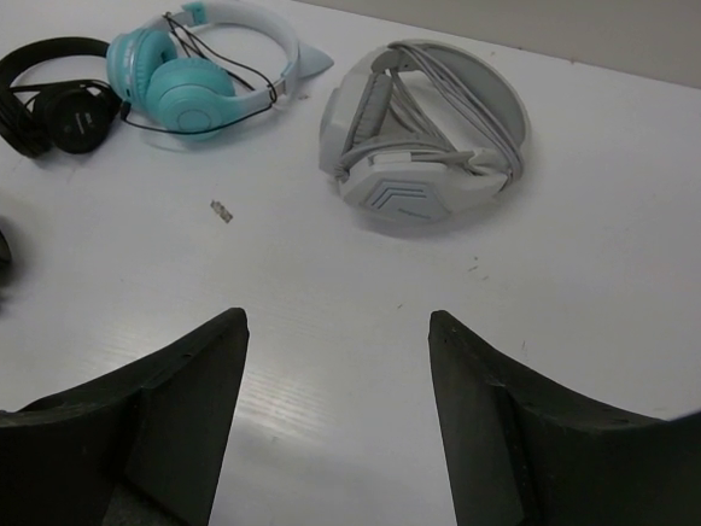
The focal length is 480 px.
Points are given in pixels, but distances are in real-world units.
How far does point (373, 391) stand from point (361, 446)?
46mm

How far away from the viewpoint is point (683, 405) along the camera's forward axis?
1.314 feet

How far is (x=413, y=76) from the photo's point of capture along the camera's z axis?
1.776 feet

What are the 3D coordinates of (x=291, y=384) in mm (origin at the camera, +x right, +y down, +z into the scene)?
(-52, 106, 415)

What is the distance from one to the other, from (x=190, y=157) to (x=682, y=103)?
55.3 centimetres

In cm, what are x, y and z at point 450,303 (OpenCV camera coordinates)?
(9.3, 3.8, 44.0)

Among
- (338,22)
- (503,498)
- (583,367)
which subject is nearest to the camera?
(503,498)

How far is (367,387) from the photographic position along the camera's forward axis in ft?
1.35

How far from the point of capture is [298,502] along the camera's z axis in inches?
14.90

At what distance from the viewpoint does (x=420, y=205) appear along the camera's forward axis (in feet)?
1.36

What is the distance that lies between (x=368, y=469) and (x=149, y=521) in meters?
0.33

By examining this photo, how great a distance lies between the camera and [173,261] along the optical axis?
0.46m

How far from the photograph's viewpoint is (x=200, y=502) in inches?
4.23

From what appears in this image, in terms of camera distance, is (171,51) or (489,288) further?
(171,51)

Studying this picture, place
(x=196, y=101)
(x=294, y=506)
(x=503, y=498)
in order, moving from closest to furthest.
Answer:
(x=503, y=498) → (x=294, y=506) → (x=196, y=101)

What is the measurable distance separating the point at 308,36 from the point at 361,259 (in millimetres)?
304

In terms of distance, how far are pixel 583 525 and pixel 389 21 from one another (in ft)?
2.04

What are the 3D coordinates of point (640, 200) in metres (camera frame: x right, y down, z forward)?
(0.297, -0.064, 0.478)

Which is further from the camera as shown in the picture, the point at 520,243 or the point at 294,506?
the point at 520,243

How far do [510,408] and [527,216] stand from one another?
43.3 cm

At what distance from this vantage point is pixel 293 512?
0.38 metres

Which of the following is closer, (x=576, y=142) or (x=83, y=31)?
(x=576, y=142)

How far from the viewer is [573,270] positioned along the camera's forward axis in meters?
0.45
